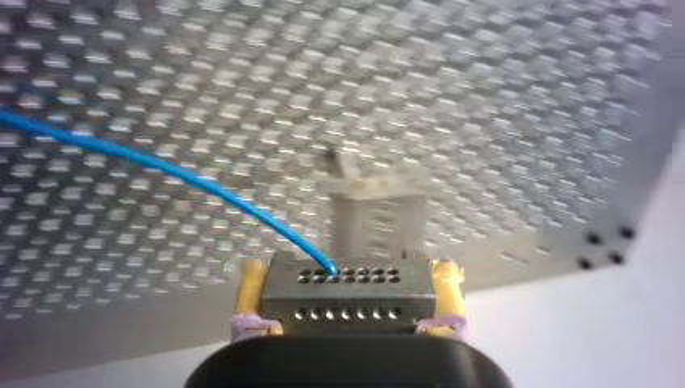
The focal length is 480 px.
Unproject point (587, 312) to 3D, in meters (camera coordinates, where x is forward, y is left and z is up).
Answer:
(0.441, -0.219, -0.095)

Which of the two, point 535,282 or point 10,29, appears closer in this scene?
point 10,29

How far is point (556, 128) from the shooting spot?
12.24 inches

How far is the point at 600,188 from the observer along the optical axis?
0.349m

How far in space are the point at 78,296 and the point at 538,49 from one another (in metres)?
0.321

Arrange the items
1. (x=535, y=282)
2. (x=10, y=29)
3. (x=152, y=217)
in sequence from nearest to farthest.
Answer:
1. (x=10, y=29)
2. (x=152, y=217)
3. (x=535, y=282)

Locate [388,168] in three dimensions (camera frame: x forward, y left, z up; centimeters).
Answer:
(30.6, -2.8, 2.4)

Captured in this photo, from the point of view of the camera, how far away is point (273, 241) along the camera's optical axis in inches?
12.66

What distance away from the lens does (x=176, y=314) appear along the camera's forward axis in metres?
0.342

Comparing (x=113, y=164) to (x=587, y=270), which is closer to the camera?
(x=113, y=164)

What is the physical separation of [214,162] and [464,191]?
16.4cm

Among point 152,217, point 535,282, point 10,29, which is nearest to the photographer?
point 10,29

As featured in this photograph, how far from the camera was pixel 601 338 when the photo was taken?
474 mm

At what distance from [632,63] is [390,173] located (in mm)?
158

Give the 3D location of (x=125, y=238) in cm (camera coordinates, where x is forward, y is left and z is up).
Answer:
(29.9, 13.4, -1.9)

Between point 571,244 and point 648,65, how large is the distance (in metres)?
0.143

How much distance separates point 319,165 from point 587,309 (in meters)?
0.297

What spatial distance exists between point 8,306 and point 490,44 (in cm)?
33.5

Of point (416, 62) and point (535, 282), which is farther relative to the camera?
point (535, 282)

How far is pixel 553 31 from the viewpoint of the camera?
27.1cm

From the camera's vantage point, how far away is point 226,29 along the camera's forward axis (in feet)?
0.789

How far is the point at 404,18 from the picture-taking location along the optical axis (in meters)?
0.253

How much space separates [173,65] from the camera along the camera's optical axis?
0.246m
